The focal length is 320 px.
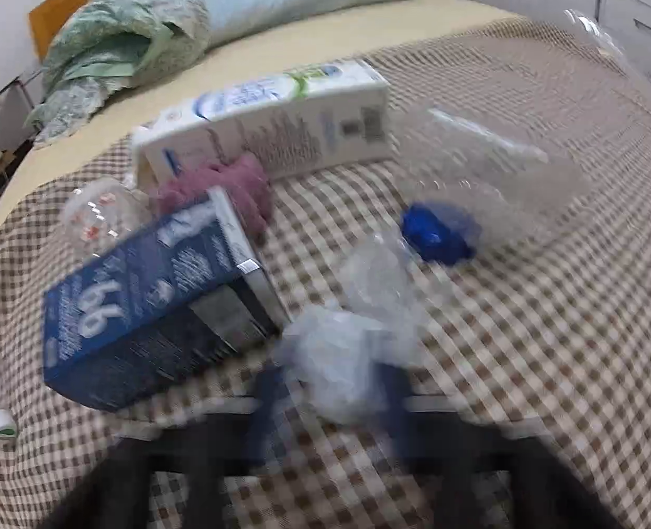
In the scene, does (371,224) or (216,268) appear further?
(371,224)

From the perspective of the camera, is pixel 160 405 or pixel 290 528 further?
pixel 160 405

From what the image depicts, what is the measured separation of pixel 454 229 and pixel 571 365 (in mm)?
107

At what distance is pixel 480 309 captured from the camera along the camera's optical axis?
163mm

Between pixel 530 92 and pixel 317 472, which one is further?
pixel 530 92

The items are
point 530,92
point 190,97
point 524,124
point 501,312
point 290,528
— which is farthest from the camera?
point 190,97

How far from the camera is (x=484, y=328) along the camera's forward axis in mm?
156

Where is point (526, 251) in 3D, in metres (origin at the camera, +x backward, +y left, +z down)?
(-0.182, -0.131, -0.008)

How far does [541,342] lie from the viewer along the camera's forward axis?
143 mm

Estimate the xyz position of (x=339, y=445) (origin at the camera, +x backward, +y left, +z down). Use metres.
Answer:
(-0.130, -0.006, 0.082)

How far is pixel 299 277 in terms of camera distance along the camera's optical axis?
7.59 inches

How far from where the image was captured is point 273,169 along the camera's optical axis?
23.7 centimetres

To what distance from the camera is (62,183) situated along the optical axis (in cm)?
28.8

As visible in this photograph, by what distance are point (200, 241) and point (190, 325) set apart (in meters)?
0.04

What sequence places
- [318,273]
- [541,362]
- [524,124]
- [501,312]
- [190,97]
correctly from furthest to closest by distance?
[190,97] > [524,124] > [318,273] > [501,312] > [541,362]

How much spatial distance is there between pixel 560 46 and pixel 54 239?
1.03 m

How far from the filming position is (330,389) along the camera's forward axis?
0.12 meters

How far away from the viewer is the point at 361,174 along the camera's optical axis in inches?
9.63

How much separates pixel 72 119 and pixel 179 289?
2.615 feet

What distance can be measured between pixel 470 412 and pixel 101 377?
0.573 ft

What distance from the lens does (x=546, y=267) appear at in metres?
0.17

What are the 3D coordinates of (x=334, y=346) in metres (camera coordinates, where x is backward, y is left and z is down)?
(-0.122, -0.004, 0.032)

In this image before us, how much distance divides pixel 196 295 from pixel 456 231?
14.8cm
